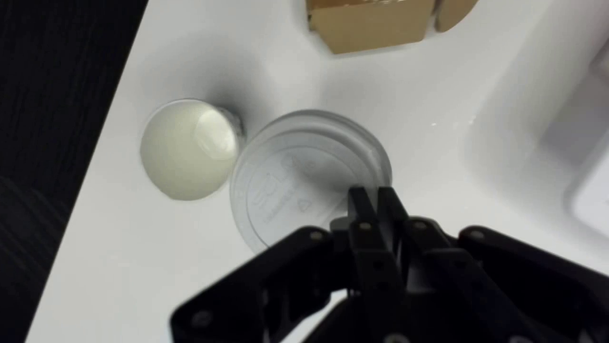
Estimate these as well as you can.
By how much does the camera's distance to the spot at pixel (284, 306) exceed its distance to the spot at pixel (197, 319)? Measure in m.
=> 0.022 metres
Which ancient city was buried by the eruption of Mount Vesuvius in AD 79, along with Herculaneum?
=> Pompeii
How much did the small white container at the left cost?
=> Can't tell from the photo
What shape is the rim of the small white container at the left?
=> Round
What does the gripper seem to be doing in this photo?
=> Handling a clear plastic item
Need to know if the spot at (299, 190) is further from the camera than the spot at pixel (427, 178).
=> nope
